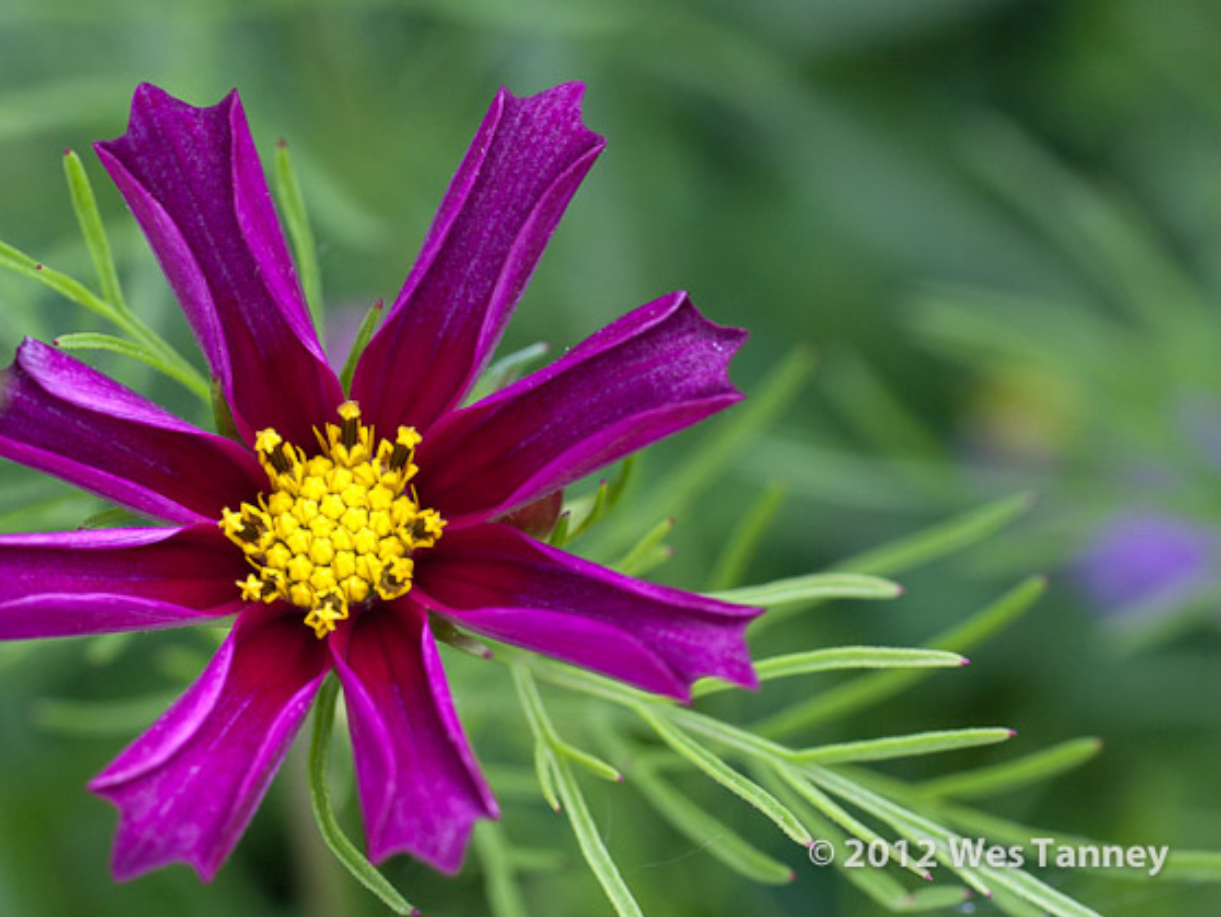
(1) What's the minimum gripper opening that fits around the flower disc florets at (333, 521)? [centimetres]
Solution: 1.6
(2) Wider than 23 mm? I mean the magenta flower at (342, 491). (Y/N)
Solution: Y
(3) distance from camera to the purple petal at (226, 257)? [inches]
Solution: 6.6
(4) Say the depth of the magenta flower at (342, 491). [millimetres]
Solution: 178
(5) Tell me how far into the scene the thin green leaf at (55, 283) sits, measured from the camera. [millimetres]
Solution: 172
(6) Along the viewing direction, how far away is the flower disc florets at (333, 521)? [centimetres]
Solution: 17.5
